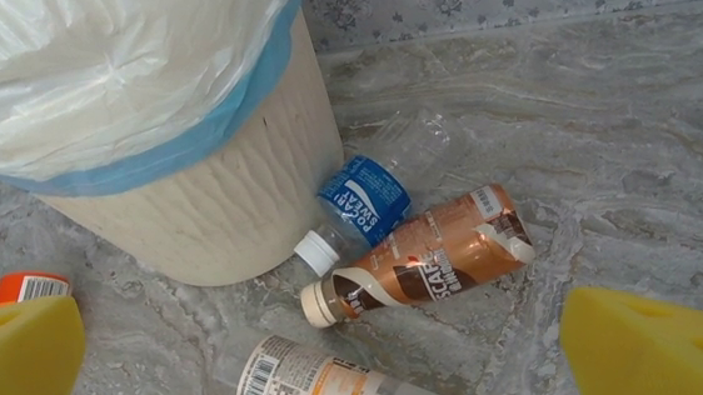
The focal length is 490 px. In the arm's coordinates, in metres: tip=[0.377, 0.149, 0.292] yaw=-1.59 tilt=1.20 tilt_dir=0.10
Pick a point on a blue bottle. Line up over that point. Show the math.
Blue bottle: pixel (365, 199)
Where the gripper would land: below the image
Error right in the image ≈ -0.028 m
Error up in the image ≈ 0.167 m
Image right, in the arm's axes = (cos(yaw), sin(yaw)) = (cos(-1.59), sin(-1.59)) = (-0.019, -1.000)
Image up, in the arm's axes = (-sin(yaw), cos(yaw)) = (1.000, -0.019)
Move = error right × image right + error up × image up = -0.028 × (-0.019, -1.000) + 0.167 × (1.000, -0.019) = (0.168, 0.025) m
New position = tip + move = (0.377, 0.149) + (0.168, 0.025) = (0.545, 0.174) m
Distance to move = √(0.168² + 0.025²) = 0.170 m
Lined up to begin with (within 0.02 m)? 0.170 ≥ 0.02, so no
